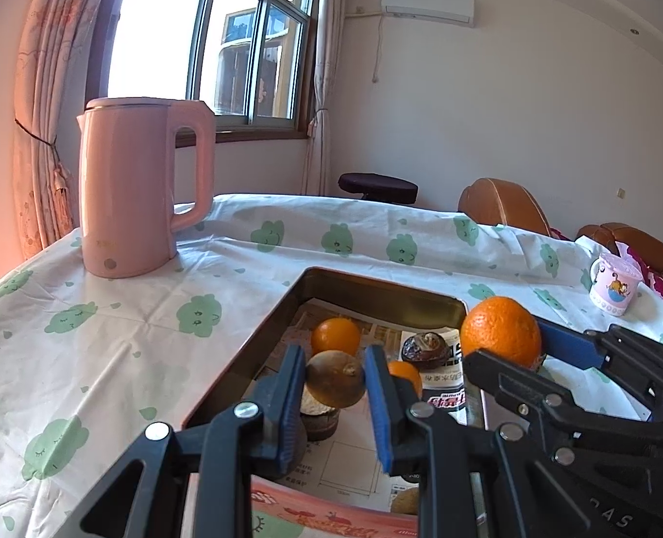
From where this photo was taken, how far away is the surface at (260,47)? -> 142 centimetres
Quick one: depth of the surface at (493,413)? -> 18 centimetres
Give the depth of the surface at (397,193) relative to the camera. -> 200 centimetres
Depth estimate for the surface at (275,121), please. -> 189 centimetres
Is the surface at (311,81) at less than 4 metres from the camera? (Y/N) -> Y
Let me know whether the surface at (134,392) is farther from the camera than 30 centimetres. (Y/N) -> N
